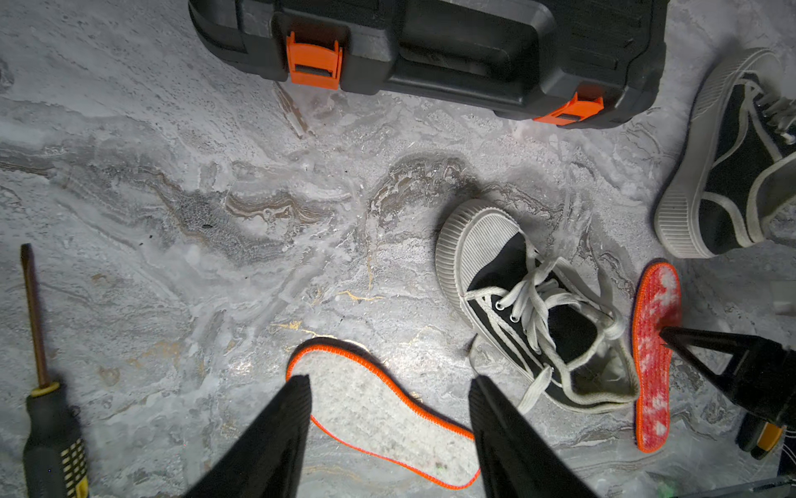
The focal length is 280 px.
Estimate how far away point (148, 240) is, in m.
0.220
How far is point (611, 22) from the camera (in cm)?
21.5
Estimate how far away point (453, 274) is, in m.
0.250
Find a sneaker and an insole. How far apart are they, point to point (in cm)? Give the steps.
Sneaker: pixel (532, 308), depth ≈ 23.3 cm
Insole: pixel (366, 412), depth ≈ 27.5 cm
Difference in the image plane ≈ 17.8 cm
Depth difference = 27.5 - 23.3 = 4.2 cm
Total distance = √(difference in the image plane² + depth difference²) = √(17.8² + 4.2²) = 18.3 cm
